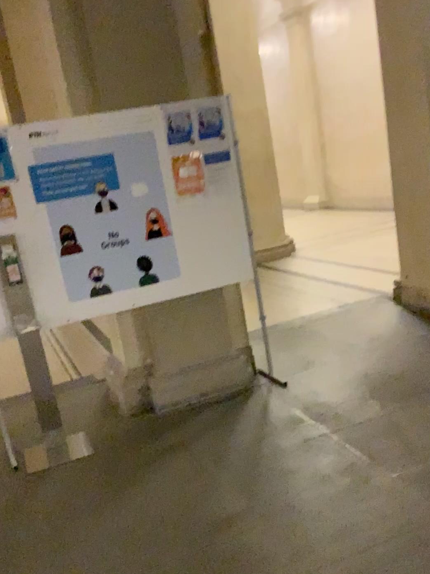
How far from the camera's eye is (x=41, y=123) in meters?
3.93

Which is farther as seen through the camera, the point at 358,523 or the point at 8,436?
the point at 8,436

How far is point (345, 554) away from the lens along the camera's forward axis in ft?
8.26

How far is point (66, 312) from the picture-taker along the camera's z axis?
13.3ft

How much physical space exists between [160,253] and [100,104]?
97cm

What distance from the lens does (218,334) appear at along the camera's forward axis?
4.56 metres

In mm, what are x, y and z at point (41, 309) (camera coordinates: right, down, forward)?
(-1045, 137, 3995)

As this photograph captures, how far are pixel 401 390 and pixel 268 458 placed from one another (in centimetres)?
108

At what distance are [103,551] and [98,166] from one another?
224cm

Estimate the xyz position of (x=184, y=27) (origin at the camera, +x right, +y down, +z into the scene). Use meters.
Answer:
(-0.19, -1.63, 4.23)

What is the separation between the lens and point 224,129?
433cm

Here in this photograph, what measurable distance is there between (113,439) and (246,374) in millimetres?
1072

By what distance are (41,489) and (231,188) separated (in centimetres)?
221

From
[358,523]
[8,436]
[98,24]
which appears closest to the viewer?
[358,523]

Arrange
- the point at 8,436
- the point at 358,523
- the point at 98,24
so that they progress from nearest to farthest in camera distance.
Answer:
the point at 358,523 → the point at 98,24 → the point at 8,436

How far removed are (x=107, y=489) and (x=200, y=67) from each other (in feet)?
8.99

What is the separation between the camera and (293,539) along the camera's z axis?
2.69 meters

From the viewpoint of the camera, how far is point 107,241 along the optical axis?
412 centimetres

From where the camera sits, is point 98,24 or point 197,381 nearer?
point 98,24

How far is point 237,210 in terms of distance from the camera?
14.6ft

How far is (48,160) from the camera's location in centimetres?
392

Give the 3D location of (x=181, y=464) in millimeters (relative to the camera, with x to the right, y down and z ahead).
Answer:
(-184, 974, 3568)
